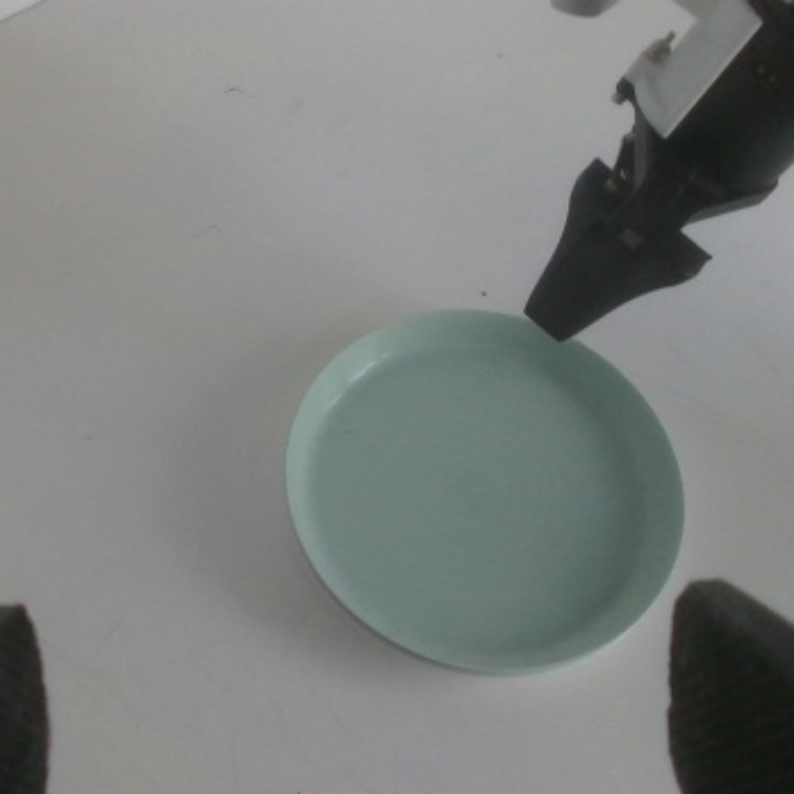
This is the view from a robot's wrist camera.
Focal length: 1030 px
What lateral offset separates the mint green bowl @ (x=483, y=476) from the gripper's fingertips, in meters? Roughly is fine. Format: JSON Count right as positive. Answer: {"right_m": 0.07}
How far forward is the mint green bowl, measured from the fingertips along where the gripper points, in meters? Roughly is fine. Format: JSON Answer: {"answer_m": 0.36}
